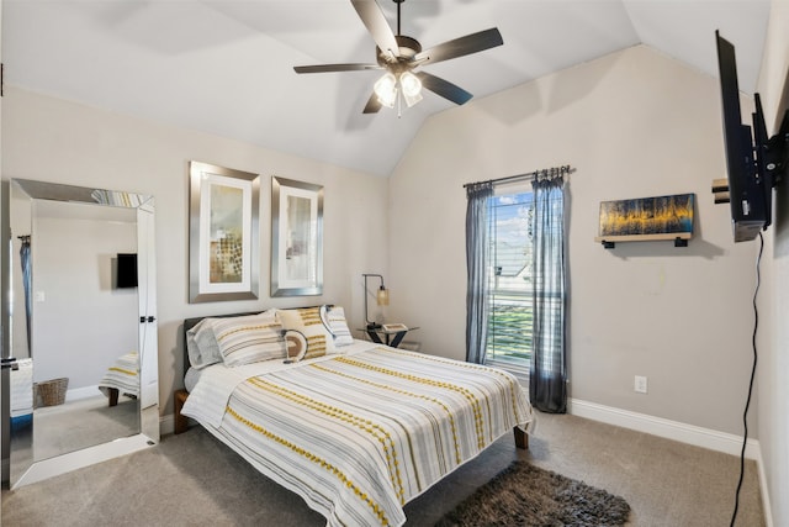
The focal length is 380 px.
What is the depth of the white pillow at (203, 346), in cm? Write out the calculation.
Endpoints: (203, 318), (203, 367)
Physical span ~ 38.5 cm
Span in the image = 367 - 318 = 49 px
Depth = focal length * physical span / span in the image = 380 * 38.5 / 49 = 298.6 cm
